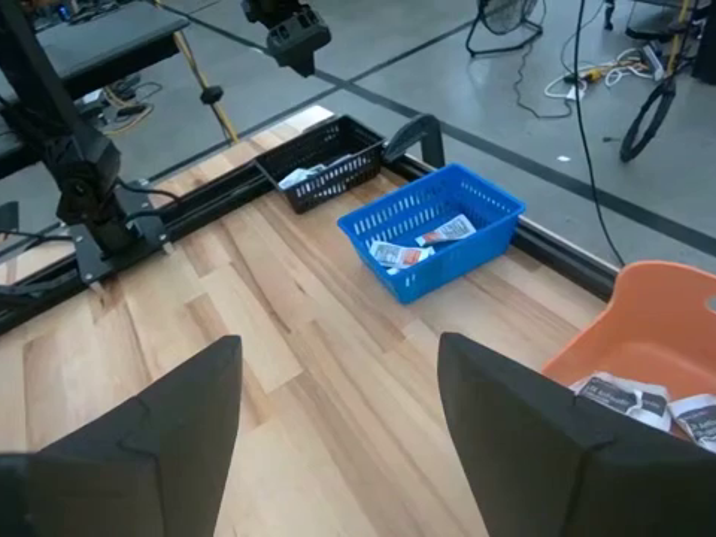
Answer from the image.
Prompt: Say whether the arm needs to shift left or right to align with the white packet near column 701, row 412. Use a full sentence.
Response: Relative to my fingers, the white packet near column 701, row 412 is on my right.

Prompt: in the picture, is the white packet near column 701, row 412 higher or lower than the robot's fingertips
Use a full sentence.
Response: The white packet near column 701, row 412 is lower in the picture.

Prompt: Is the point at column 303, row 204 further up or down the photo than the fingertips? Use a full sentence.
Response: The point at column 303, row 204 is further up in the photo.

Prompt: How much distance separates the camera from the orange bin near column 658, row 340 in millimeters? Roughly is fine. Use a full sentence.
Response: Relative to the camera, the orange bin sits at a depth of 368 millimetres.

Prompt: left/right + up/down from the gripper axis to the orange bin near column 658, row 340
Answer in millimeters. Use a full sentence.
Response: To line the gripper up with the orange bin near column 658, row 340 in its own frame, it should move 267 millimetres right and 124 millimetres down.

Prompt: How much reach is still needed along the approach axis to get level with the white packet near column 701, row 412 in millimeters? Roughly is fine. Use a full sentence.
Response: The along-axis distance from the fingertips to the white packet near column 701, row 412 works out to 179 millimetres.

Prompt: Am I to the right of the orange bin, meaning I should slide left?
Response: no

